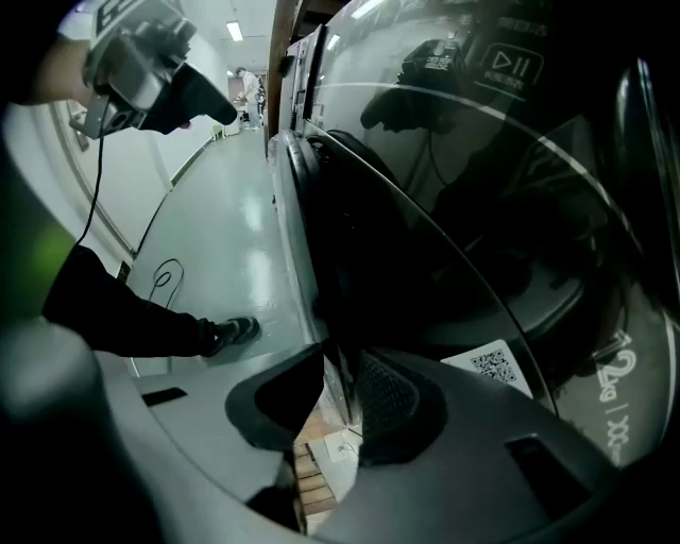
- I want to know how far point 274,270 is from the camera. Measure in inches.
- 32.9 inches
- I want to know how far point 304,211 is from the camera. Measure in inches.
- 3.9 inches
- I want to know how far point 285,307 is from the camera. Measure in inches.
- 28.5 inches
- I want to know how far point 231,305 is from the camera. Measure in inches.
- 27.3 inches
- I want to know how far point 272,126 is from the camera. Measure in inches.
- 44.2 inches
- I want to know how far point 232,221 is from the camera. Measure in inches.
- 40.3 inches
